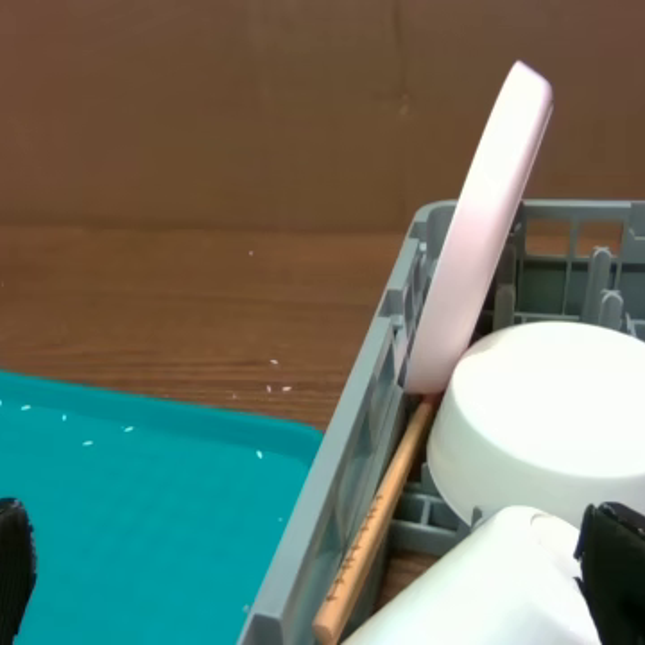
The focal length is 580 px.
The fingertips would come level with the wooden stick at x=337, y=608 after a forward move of 56 millimeters.
